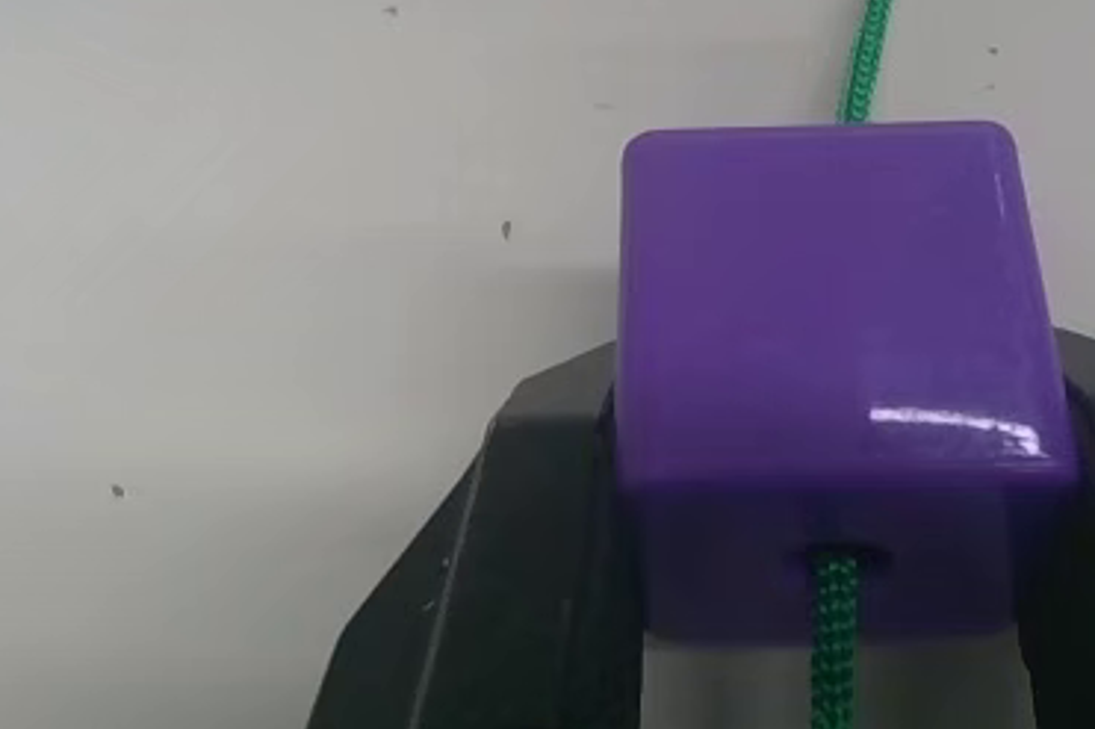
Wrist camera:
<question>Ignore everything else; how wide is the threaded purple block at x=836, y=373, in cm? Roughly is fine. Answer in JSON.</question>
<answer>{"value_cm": 3}</answer>
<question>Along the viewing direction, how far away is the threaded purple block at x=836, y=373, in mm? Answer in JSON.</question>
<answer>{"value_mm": 75}</answer>
